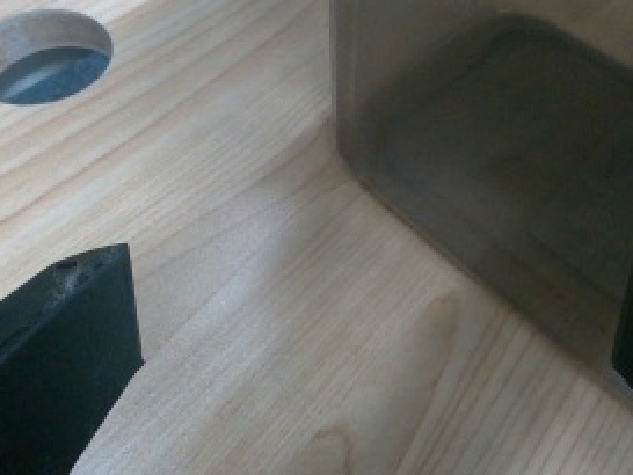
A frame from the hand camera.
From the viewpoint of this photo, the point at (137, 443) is 4.8 inches away.
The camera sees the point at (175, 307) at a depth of 5.5 inches.
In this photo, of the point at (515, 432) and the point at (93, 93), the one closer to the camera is the point at (515, 432).
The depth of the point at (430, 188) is 6.5 inches.
